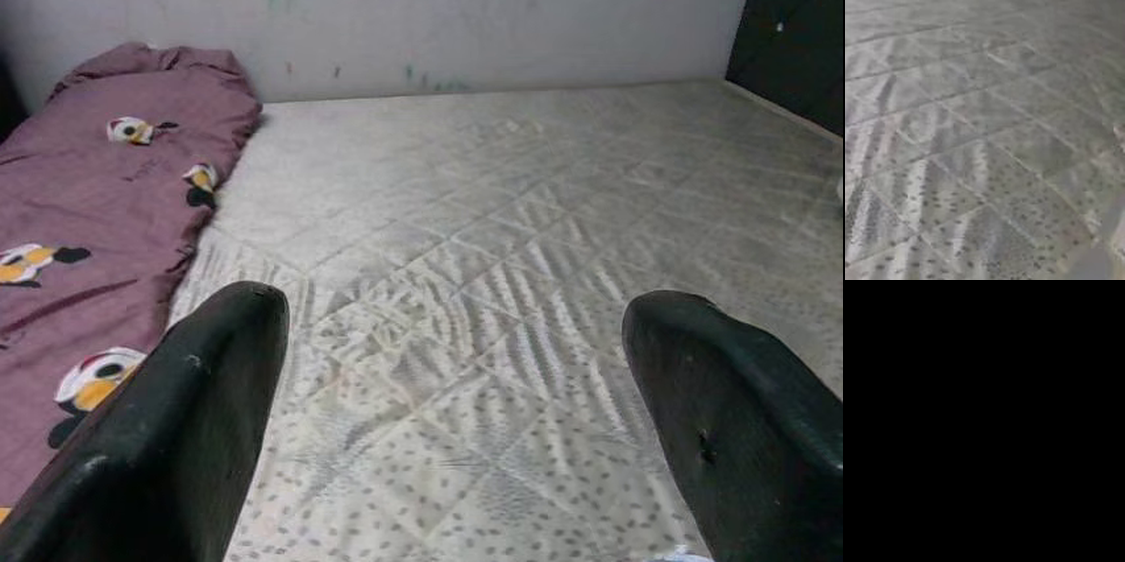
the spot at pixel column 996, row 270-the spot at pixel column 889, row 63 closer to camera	the spot at pixel column 996, row 270
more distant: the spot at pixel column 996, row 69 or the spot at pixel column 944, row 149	the spot at pixel column 996, row 69
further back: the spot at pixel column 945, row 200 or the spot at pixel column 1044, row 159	the spot at pixel column 1044, row 159
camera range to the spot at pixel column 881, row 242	0.576 meters
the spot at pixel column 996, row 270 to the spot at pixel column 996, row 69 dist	0.416 meters
